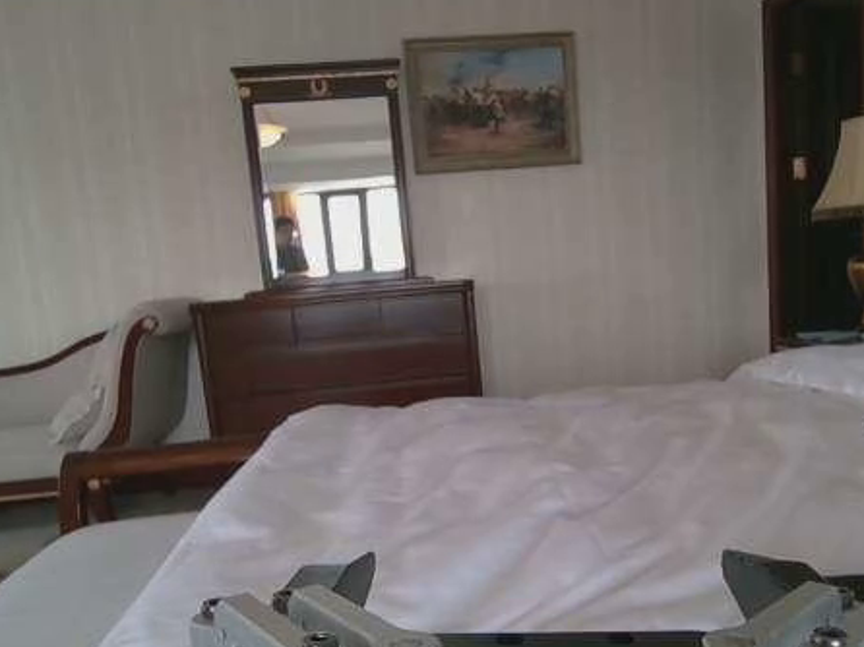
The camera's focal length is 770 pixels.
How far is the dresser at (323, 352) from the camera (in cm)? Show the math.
Real span ≈ 114.7 cm
Edge pixels: (201, 372), (475, 328)
Span in the image = √((475 - 201)² + (372 - 328)²) = 278 px
Distance = focal length · real span / span in the image = 770 · 114.7 / 278 = 317.7 cm
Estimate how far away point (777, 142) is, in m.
3.713
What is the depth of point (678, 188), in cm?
381.8
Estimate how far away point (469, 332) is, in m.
3.286
